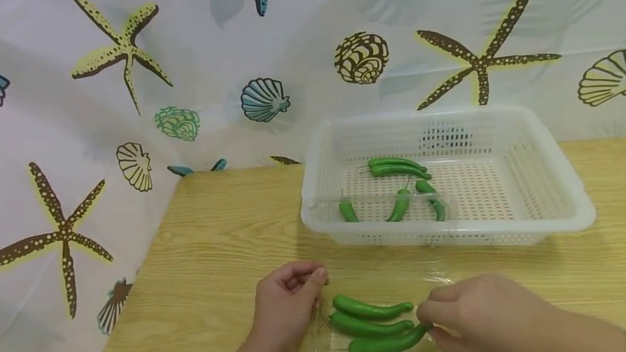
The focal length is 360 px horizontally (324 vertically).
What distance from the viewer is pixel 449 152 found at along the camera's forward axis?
66.7 cm

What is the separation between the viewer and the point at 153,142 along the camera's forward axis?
2.111ft

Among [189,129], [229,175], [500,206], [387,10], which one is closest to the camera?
[387,10]

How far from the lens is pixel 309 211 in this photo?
531mm

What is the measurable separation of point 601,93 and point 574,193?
0.795ft

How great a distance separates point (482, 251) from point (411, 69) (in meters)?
0.315

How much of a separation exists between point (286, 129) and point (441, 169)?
285mm

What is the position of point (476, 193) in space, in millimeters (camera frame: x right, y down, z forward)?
(261, 29, 610)

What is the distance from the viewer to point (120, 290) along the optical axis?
0.560 meters

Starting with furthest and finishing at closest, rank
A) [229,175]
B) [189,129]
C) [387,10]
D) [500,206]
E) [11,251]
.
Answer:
[229,175] → [189,129] → [500,206] → [387,10] → [11,251]

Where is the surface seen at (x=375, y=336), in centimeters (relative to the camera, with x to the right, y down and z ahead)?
(7.5, 21.6, 46.6)

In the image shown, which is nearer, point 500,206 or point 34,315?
point 34,315

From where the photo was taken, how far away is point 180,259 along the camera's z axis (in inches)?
23.95

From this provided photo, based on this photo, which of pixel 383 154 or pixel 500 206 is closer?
pixel 500 206

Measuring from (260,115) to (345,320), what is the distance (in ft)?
1.249

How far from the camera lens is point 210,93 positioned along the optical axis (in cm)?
60.6

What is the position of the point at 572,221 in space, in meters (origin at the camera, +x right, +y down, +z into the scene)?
(0.306, 0.058, 0.463)

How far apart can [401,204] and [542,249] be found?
19.4cm

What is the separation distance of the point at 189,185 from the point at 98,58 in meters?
0.359

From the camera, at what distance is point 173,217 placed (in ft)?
2.266

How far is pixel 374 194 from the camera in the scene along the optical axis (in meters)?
0.636

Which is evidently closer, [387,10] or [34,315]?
[34,315]

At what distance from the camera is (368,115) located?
64.5 centimetres
